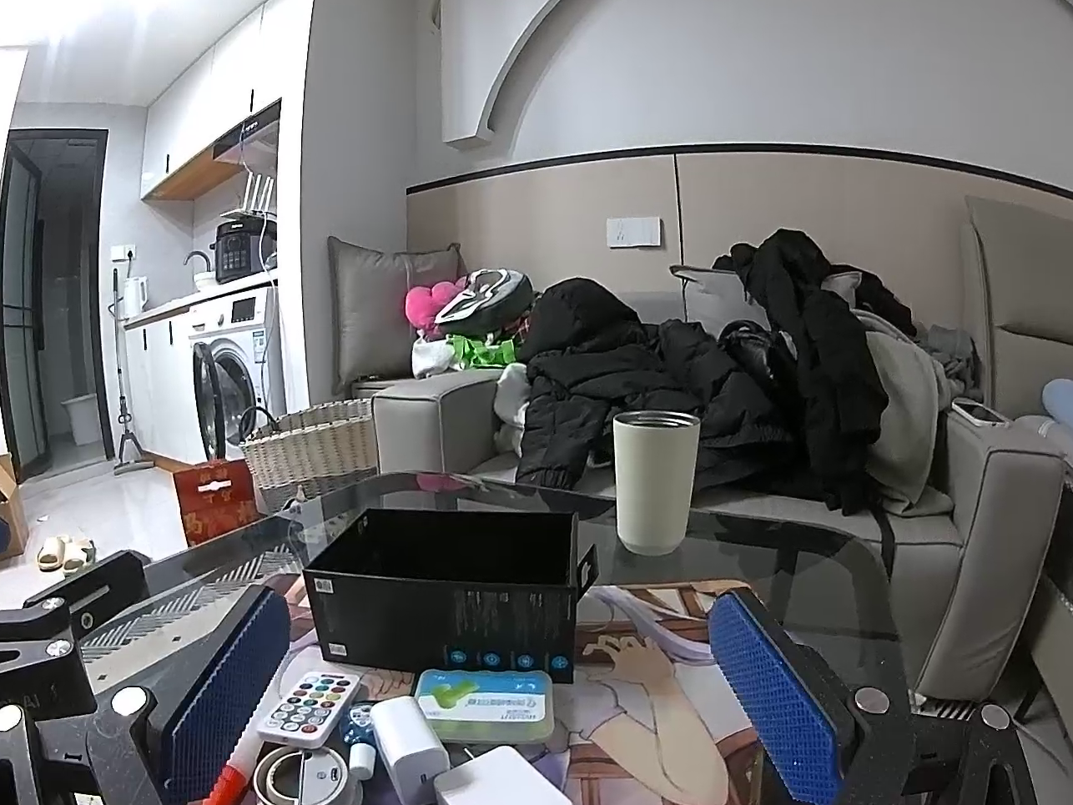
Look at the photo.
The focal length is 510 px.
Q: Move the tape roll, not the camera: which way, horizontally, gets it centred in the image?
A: right
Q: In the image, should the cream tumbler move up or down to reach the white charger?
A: down
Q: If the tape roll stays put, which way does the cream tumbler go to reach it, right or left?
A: left
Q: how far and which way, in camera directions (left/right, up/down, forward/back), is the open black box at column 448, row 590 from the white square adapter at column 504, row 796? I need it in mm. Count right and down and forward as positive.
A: (-31, -73, 92)
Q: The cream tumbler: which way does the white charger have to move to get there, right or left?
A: right
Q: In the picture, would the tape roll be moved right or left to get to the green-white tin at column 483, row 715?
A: right
